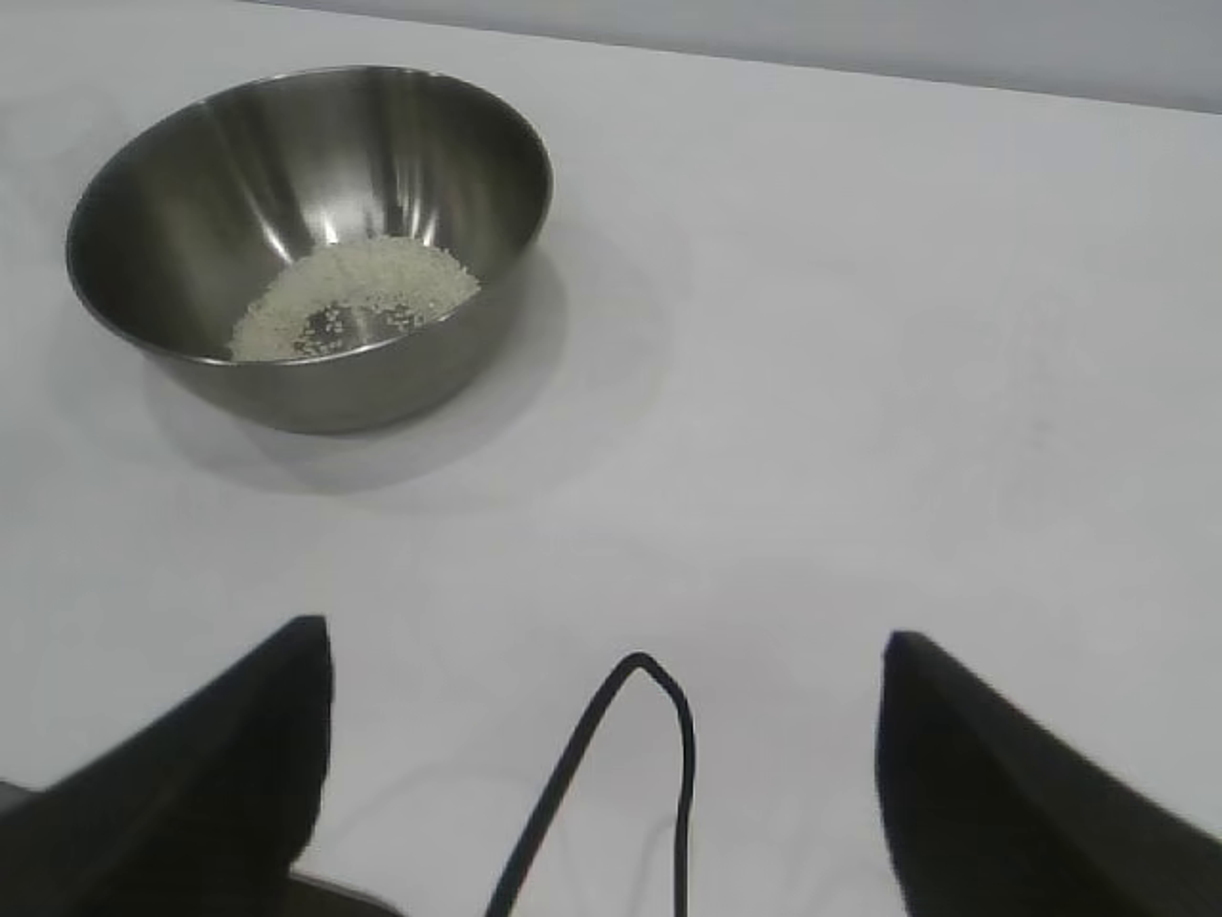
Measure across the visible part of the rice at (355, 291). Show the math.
Real span ≈ 11.9 cm
Edge pixels: (235, 329), (458, 260)
Span in pixels = √((458 - 235)² + (329 - 260)²) = 233 px
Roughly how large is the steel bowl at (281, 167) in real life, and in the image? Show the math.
Real span ≈ 20.1 cm
Edge pixels: (87, 185), (525, 292)
Span in pixels = √((525 - 87)² + (292 - 185)²) = 451 px
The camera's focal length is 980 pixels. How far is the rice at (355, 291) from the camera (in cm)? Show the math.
Depth = focal length · real span / span in pixels = 980 · 11.9 / 233 = 50.1 cm
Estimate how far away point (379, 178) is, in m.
0.530
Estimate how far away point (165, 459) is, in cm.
45.4
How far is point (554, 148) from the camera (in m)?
0.624
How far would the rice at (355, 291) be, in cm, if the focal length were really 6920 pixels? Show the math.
Depth = focal length · real span / span in pixels = 6920 · 11.9 / 233 = 353.4 cm
